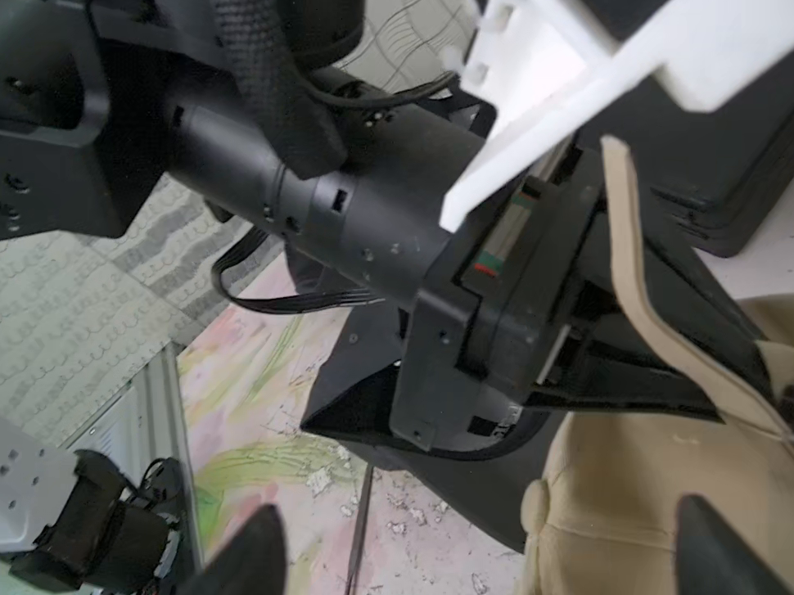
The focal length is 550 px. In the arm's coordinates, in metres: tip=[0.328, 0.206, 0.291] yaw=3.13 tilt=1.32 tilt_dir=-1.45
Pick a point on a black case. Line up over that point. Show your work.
Black case: pixel (733, 189)
Spot straight below the gripper: below the picture
Error right in the picture ≈ 0.095 m
Error up in the picture ≈ 0.256 m
Picture right, in the arm's axes = (cos(yaw), sin(yaw)) = (cos(3.13), sin(3.13)) = (-1.000, 0.012)
Picture up, in the arm's axes = (-sin(yaw), cos(yaw)) = (-0.012, -1.000)
Move = error right × picture right + error up × picture up = 0.095 × (-1.000, 0.012) + 0.256 × (-0.012, -1.000) = (-0.098, -0.255) m
Target = tip + move = (0.328, 0.206) + (-0.098, -0.255) = (0.230, -0.049) m
Length of the move = √((-0.098)² + (-0.255)²) = 0.273 m
Already lined up (within 0.02 m)? 0.273 ≥ 0.02, so no
